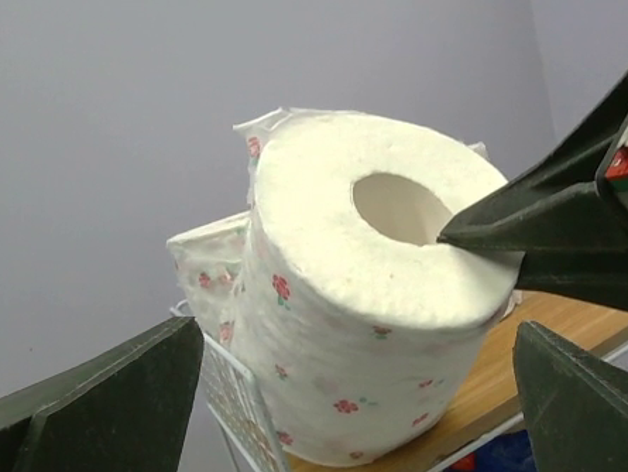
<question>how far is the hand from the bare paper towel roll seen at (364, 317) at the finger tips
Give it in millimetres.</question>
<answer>17</answer>
